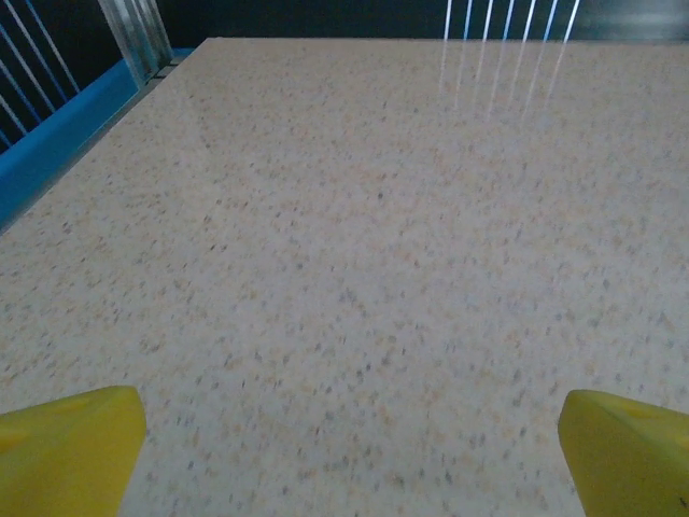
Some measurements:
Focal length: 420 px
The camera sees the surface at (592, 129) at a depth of 28.9 cm.
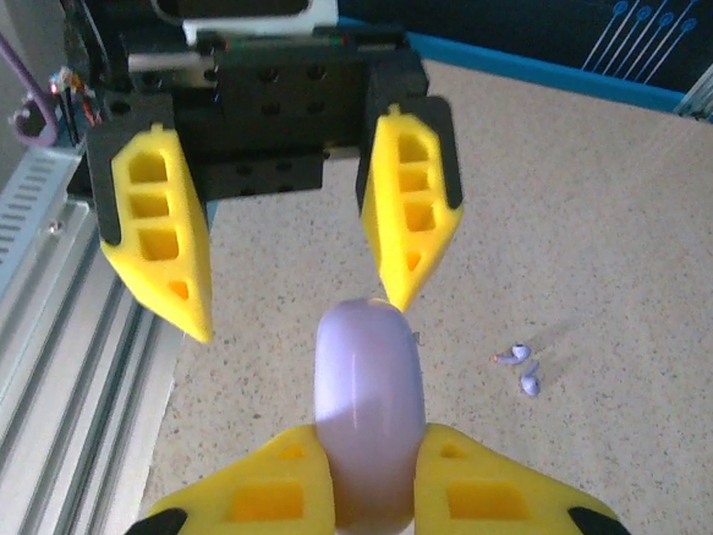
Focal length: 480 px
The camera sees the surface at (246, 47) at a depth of 16.0 cm.
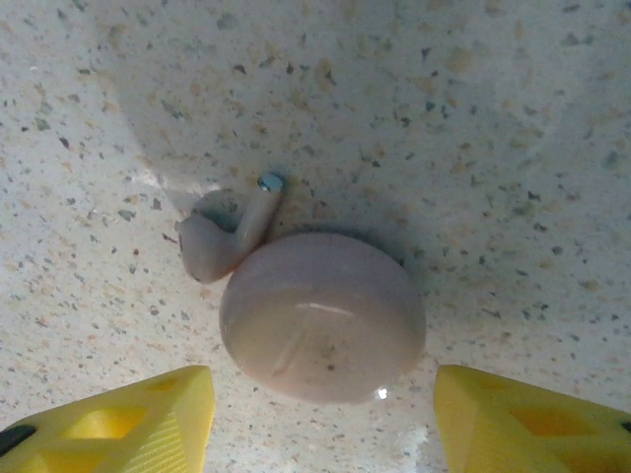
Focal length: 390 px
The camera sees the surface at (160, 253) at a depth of 10.4 cm.
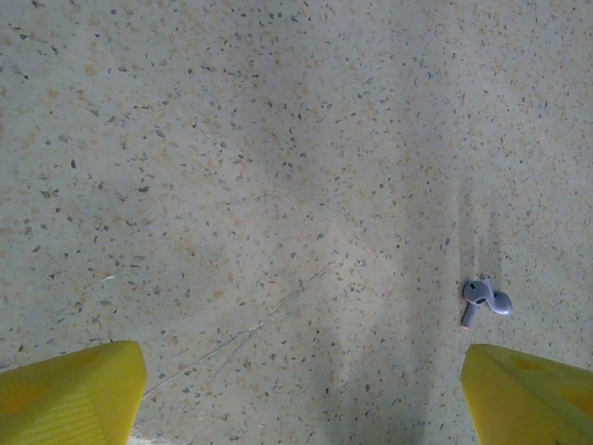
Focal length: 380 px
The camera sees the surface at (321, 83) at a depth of 20.1 cm.
